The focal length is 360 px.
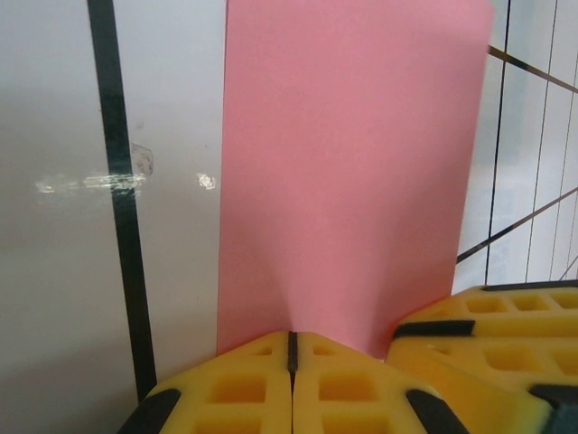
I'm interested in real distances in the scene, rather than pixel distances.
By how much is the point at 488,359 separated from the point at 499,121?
15.3 centimetres

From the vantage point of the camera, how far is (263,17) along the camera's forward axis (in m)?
0.08

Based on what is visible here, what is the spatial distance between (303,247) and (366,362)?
3.4cm

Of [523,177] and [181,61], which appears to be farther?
[523,177]

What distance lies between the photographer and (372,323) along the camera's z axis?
12.7cm

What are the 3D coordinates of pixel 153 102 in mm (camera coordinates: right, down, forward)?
(-24, -21, 64)

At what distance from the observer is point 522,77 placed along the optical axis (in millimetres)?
211

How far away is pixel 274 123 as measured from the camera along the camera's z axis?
8.4 cm

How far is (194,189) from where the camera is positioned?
7.2 cm

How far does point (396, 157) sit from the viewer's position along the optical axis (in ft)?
0.41

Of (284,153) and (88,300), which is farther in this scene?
(284,153)

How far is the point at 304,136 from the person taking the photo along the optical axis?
92 mm

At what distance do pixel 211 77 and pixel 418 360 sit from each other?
0.09m

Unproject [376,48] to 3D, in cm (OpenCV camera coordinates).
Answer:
(2.7, -5.2, 10.8)

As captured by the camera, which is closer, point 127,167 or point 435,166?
point 127,167

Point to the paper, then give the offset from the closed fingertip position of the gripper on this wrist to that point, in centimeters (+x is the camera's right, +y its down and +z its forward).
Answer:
(352,163), offset (1.8, -5.1, 1.3)

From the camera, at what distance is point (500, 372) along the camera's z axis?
79 mm

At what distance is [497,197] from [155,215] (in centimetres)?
20.2
